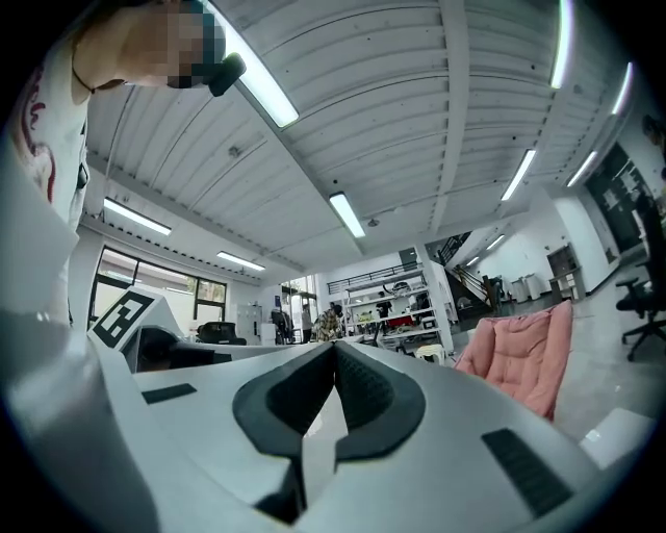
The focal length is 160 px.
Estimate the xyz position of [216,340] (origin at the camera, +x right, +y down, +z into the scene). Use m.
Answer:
(-1.009, 0.655, 1.074)

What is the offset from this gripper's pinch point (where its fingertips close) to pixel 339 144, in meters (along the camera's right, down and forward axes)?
(0.060, -1.497, 1.513)

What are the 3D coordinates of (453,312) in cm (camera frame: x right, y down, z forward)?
(386.0, 159.6, 432.5)

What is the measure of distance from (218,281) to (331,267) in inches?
137.83

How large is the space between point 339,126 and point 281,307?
5.073m

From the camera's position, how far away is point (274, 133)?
1.194 metres

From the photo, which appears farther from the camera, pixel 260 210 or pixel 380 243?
pixel 380 243

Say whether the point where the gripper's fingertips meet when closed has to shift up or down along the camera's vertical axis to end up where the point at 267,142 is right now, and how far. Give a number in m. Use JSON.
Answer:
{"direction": "up", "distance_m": 1.419}

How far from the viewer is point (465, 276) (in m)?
4.617

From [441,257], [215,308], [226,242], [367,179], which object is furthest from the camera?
[441,257]

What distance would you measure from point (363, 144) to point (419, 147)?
0.791m

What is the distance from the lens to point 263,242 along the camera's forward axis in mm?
3270

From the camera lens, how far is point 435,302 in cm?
311.5

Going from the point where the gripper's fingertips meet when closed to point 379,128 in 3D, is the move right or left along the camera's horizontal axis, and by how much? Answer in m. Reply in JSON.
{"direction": "right", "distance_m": 0.517}

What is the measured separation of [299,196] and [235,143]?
3.732 feet

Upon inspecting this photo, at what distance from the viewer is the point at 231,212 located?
2.315 m

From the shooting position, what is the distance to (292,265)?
4363 millimetres

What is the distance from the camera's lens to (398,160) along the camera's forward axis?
1883 millimetres

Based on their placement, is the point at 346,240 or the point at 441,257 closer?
the point at 346,240

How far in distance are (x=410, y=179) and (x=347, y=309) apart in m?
3.077

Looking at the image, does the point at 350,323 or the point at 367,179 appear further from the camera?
the point at 350,323

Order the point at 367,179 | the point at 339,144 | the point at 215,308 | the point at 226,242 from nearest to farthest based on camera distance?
the point at 339,144 → the point at 367,179 → the point at 226,242 → the point at 215,308

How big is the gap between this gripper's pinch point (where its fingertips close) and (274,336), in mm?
5513

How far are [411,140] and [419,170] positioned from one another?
1.890 feet

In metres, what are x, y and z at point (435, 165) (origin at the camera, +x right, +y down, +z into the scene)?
(1.524, -1.512, 1.919)

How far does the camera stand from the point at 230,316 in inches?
156.42

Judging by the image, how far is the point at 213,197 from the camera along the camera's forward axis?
1.933 meters
